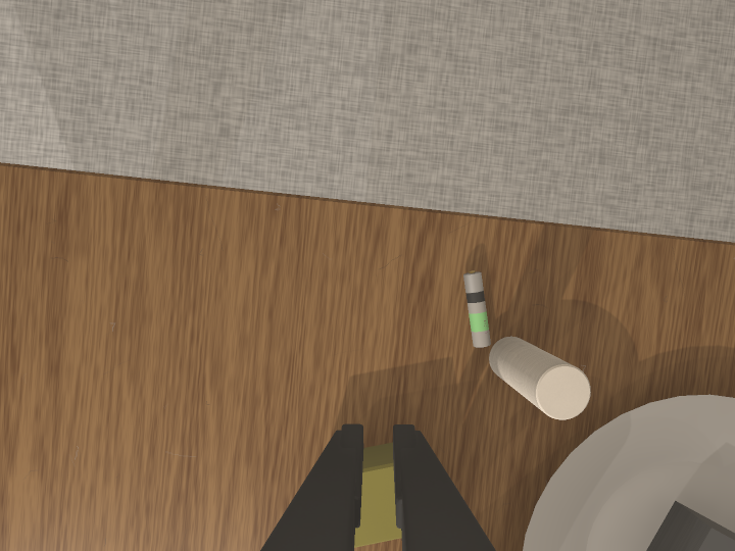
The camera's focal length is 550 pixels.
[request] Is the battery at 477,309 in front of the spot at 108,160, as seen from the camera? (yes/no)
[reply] yes
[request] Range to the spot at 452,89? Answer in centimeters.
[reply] It's about 109.0 centimeters away.
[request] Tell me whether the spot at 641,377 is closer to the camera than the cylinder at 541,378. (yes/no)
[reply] no
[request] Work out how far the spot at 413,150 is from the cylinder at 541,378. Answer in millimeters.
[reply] I get 883 millimeters.
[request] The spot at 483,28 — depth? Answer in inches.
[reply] It's about 42.8 inches away.
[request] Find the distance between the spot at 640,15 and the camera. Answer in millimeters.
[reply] Depth: 1106 millimeters.
